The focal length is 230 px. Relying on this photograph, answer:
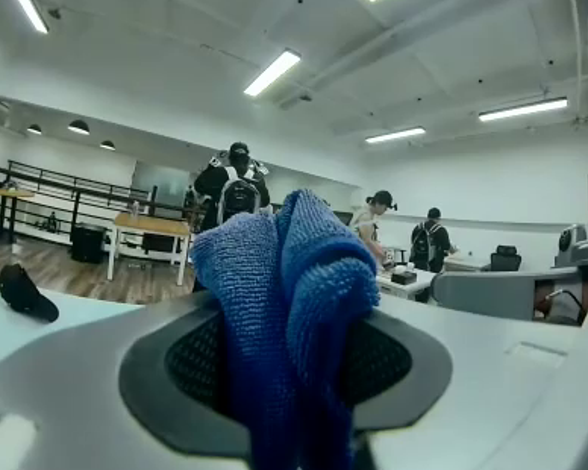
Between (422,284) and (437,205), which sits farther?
(437,205)

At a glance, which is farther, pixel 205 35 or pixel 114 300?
pixel 205 35

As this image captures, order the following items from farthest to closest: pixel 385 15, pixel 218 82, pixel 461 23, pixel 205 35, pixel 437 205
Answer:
1. pixel 437 205
2. pixel 218 82
3. pixel 205 35
4. pixel 385 15
5. pixel 461 23

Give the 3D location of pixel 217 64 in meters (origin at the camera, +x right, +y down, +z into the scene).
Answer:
(-1.331, -2.859, 3.057)

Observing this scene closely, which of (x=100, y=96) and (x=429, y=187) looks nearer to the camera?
(x=100, y=96)

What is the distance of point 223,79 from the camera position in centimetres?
344.3

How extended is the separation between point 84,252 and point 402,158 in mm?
6375

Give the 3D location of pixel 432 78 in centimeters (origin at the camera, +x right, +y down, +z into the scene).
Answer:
(214.9, -221.5, 259.2)

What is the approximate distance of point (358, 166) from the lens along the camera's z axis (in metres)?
5.792

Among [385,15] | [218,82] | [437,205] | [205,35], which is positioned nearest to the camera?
[385,15]

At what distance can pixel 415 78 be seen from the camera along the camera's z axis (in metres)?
2.686

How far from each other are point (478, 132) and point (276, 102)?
4.018m

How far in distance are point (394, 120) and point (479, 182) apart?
2.151 m

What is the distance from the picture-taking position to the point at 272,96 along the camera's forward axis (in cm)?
389.1

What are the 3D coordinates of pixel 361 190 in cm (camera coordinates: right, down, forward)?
(185.0, -116.9, 603.8)

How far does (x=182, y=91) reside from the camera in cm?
313.7

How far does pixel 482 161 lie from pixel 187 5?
5.736 meters

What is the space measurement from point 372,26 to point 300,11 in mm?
895

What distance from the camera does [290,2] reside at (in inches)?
67.63

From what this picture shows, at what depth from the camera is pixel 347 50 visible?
7.978 feet

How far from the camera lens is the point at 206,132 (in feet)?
11.749

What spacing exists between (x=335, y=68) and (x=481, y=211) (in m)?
3.874

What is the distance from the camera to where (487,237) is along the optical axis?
12.510 ft
